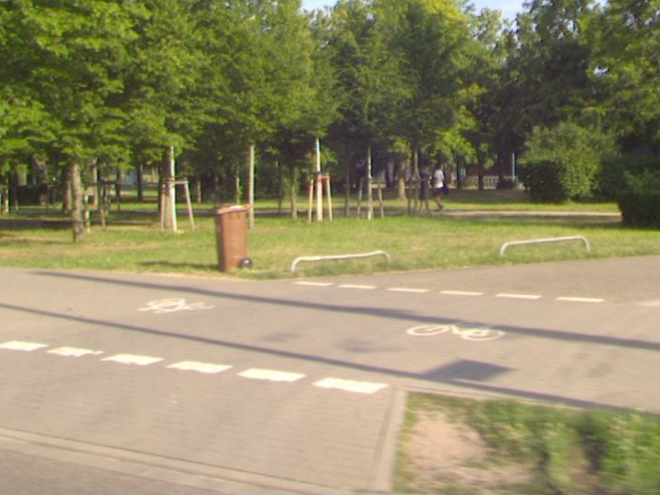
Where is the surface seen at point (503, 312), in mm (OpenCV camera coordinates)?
(1765, 622, 9975)

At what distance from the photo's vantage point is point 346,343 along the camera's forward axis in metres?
8.67

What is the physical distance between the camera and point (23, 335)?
9530 millimetres

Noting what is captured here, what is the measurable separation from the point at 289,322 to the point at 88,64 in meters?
9.18

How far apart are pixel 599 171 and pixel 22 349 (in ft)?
118

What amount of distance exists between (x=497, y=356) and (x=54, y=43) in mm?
10819

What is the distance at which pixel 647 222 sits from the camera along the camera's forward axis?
2391cm

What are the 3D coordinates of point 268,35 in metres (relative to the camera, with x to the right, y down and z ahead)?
(-1.55, -5.15, 24.71)

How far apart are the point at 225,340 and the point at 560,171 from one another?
33458 millimetres

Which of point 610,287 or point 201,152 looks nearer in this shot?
point 610,287

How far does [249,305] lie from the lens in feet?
35.3

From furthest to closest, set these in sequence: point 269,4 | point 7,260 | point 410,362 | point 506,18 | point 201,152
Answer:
point 506,18 > point 201,152 > point 269,4 > point 7,260 > point 410,362

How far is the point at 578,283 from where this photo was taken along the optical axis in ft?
39.9

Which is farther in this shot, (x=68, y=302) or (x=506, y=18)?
(x=506, y=18)

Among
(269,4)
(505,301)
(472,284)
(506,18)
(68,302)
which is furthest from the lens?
(506,18)

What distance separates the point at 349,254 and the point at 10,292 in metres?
6.13

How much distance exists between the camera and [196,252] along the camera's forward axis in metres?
17.6

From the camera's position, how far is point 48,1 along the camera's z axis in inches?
681

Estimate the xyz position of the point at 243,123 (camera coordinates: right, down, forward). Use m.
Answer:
(-2.22, -3.12, 25.76)

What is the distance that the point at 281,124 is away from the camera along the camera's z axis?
2598cm

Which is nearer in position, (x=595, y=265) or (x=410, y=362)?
(x=410, y=362)

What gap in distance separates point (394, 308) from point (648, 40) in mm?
20816

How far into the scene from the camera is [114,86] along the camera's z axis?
17.4m
